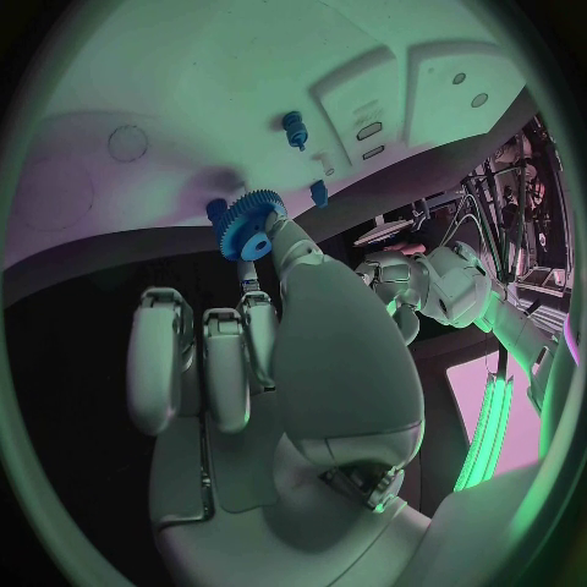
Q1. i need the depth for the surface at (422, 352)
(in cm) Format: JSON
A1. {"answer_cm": 215.1}

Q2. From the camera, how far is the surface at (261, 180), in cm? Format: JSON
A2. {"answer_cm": 14.5}

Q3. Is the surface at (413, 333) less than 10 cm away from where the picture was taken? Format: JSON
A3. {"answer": false}

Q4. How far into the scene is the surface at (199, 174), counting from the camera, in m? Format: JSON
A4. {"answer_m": 0.102}

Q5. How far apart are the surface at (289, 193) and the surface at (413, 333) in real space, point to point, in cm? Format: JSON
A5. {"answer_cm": 22.9}

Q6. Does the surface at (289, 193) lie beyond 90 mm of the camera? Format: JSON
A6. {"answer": true}

